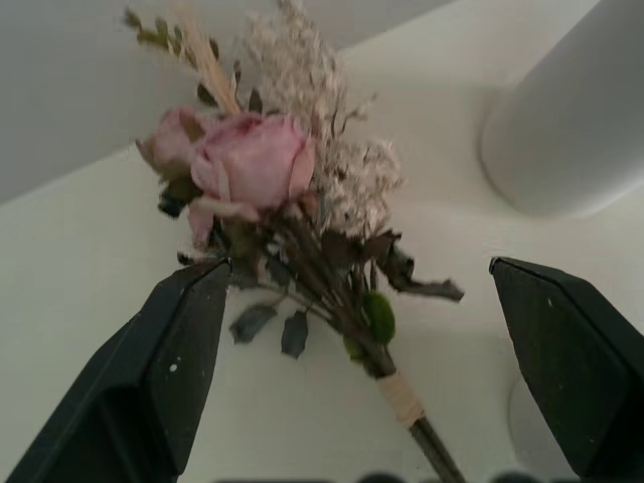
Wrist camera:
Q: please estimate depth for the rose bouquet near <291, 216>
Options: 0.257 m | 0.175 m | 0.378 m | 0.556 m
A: 0.175 m
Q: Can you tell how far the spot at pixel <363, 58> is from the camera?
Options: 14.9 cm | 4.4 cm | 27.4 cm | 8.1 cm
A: 27.4 cm
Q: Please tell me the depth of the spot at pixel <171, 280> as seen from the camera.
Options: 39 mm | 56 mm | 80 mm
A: 80 mm
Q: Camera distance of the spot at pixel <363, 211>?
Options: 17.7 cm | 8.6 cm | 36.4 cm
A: 17.7 cm
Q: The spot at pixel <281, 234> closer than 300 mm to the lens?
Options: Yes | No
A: Yes
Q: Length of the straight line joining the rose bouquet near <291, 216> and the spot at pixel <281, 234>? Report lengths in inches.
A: 0.5 in
